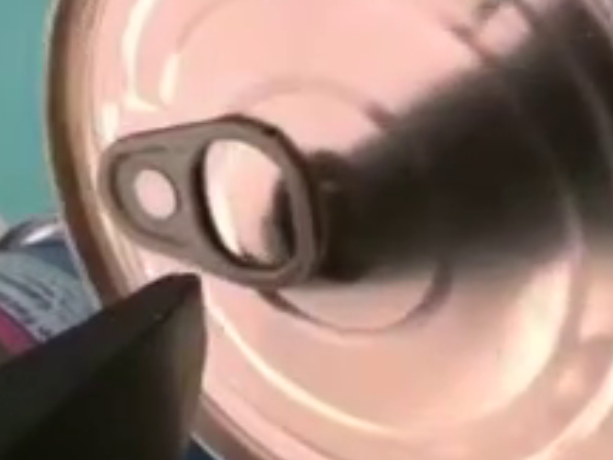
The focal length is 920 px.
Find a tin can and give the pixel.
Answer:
[435, 177]

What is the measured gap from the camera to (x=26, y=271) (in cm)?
20.3

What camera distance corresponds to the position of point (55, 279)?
0.661ft

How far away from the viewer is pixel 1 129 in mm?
255

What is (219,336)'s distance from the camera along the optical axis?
0.130 m

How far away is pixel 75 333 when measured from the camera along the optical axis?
0.093 metres
